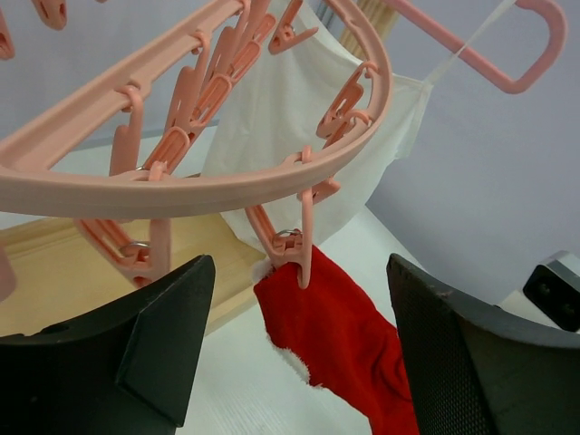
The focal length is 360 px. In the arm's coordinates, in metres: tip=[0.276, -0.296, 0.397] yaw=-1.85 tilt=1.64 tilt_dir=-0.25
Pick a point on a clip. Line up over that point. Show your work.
Clip: at (299, 249)
Spot straight below the gripper: (273, 298)
Offset right in the image ≈ 0.004 m
Offset up in the image ≈ 0.015 m
Image right, in the arm's axes = (cos(yaw), sin(yaw)) = (cos(-1.85), sin(-1.85)) = (-0.276, -0.961)
Image up, in the arm's axes = (-sin(yaw), cos(yaw)) = (0.961, -0.276)
Move = offset right × image right + offset up × image up = 0.004 × (-0.276, -0.961) + 0.015 × (0.961, -0.276) = (0.013, -0.008) m
New position = tip + move = (0.276, -0.296) + (0.013, -0.008) = (0.289, -0.304) m
Length of the move = √(0.013² + (-0.008)²) = 0.015 m
Lined up before the move (within 0.02 m)? 0.015 < 0.02, so yes
